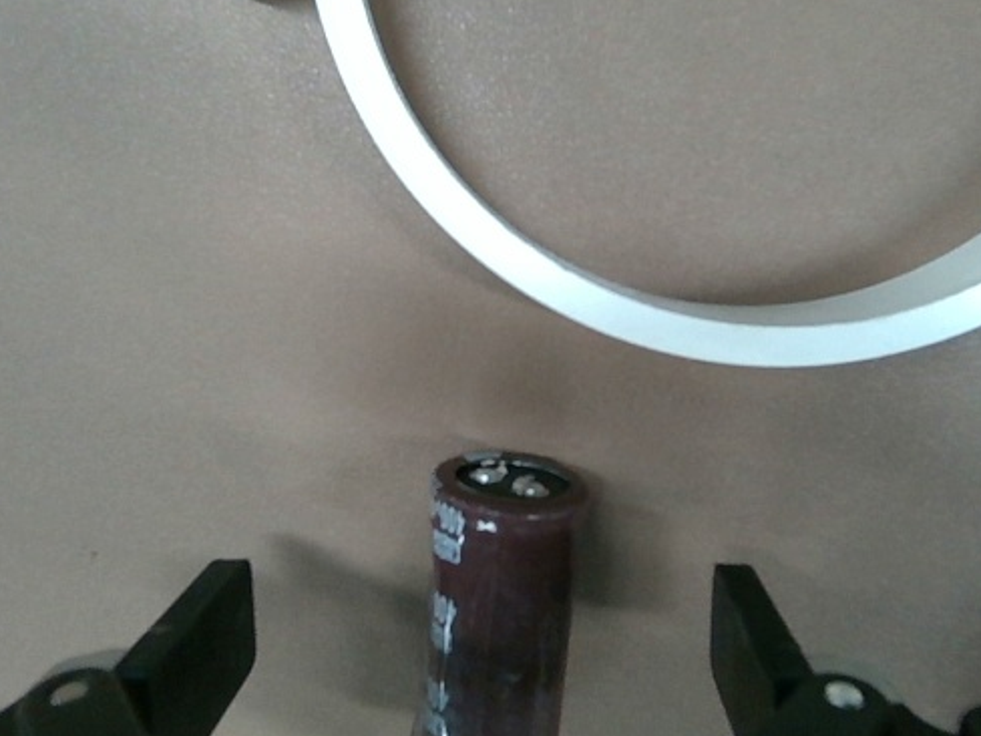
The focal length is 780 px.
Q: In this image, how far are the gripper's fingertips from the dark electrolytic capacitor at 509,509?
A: about 41 mm
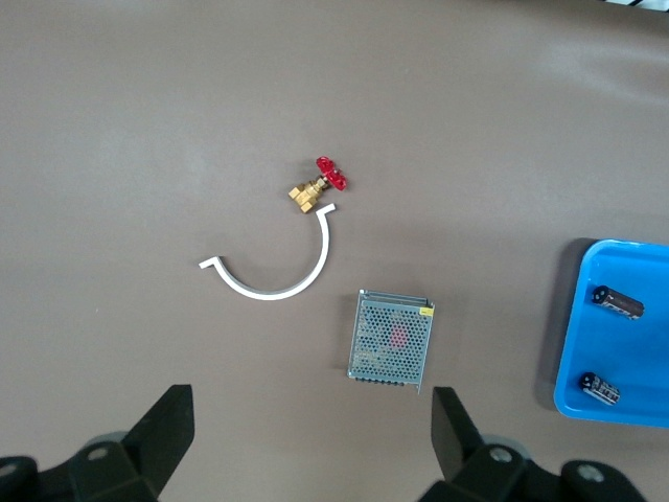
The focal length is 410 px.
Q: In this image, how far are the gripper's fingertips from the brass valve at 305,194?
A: about 398 mm
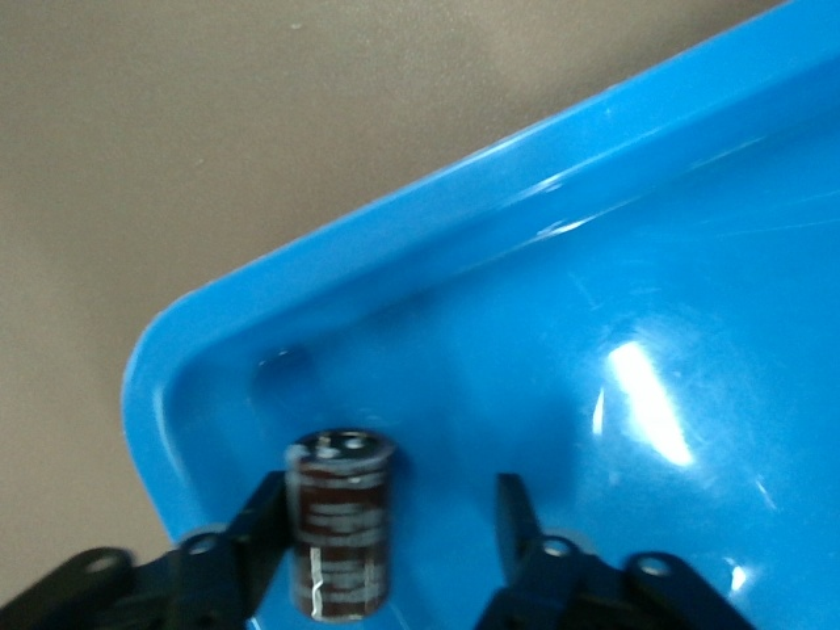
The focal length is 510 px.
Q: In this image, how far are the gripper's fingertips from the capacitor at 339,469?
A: about 42 mm
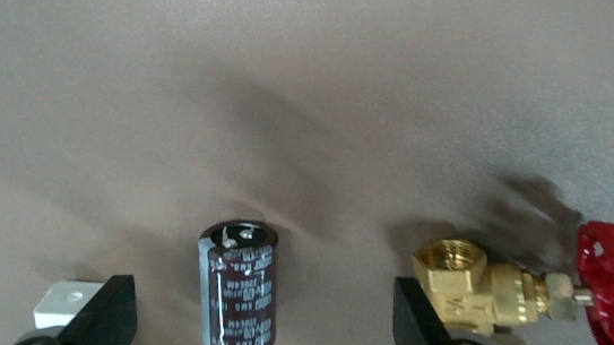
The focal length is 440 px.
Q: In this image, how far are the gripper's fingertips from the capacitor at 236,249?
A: about 23 mm
